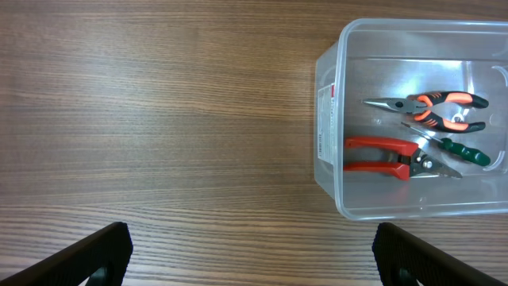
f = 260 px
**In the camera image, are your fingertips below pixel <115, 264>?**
No.

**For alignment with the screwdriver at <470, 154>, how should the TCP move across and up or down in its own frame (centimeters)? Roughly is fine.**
The gripper should go 29 centimeters right and 9 centimeters down.

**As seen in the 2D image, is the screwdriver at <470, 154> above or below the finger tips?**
The screwdriver at <470, 154> appears above the finger tips in the 2D image.

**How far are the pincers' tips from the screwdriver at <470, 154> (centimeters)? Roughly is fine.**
Around 38 centimeters to the screwdriver at <470, 154>.

